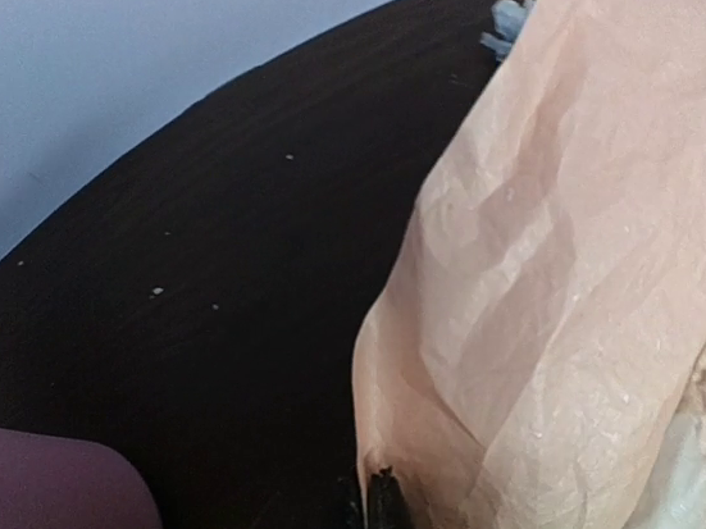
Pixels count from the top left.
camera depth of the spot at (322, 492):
0.21 m.
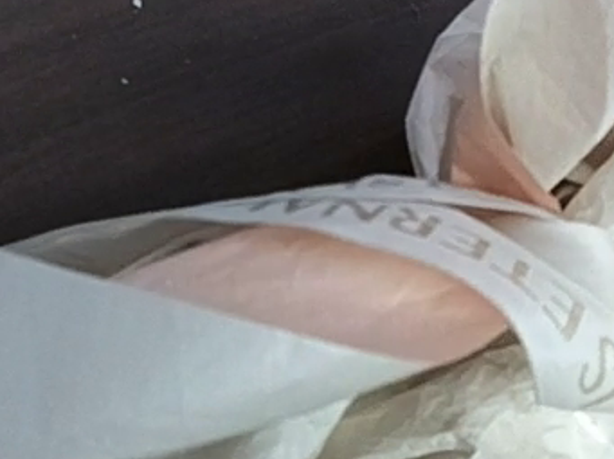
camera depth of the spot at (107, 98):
0.18 m.
